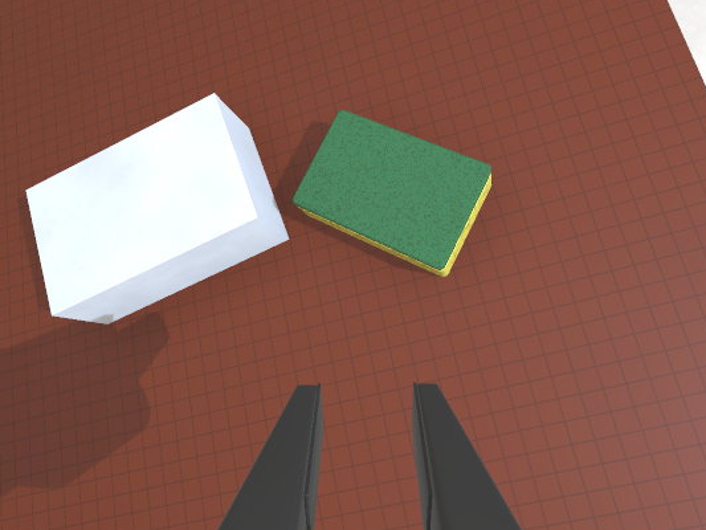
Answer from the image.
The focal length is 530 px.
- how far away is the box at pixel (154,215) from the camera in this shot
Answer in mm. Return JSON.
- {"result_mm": 341}
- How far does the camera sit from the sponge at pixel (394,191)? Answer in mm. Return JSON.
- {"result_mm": 329}
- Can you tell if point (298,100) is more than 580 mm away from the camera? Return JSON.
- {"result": false}
